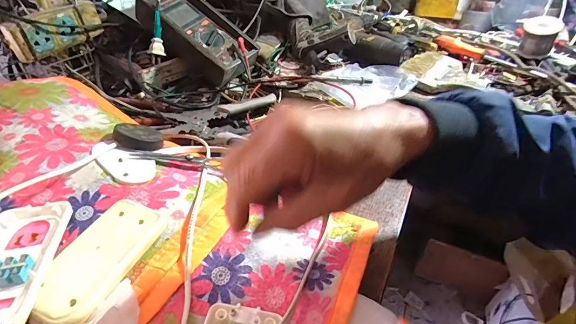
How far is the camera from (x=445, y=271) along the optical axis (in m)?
1.174

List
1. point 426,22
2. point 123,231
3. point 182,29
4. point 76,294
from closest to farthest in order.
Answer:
point 76,294, point 123,231, point 182,29, point 426,22

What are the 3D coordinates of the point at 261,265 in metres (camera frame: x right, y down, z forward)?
(-0.025, 0.093, 0.296)

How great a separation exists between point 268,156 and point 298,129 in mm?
24

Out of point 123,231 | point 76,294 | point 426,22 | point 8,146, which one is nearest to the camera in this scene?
point 76,294

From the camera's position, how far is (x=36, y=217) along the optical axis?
29.1 cm

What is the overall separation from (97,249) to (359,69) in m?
0.510

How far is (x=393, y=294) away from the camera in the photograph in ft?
3.923

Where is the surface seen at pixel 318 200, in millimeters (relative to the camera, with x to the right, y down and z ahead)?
(19, 24, 213)

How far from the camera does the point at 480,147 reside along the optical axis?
24.5 centimetres

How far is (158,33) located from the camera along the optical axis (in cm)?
53.1

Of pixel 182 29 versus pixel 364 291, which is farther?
pixel 182 29

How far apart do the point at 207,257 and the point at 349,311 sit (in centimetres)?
12.8

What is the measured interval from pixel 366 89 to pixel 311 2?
0.945ft

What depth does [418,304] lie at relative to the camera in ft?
3.851

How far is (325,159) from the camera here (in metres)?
0.201

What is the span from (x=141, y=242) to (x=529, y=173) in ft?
1.132

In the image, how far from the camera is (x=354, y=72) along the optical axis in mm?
600

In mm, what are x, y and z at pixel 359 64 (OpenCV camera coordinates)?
(132, -184, 620)

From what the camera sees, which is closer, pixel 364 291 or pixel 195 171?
pixel 364 291

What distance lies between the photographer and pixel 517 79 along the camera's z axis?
23.54 inches

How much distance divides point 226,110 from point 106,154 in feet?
0.624

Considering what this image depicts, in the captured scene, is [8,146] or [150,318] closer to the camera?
[150,318]
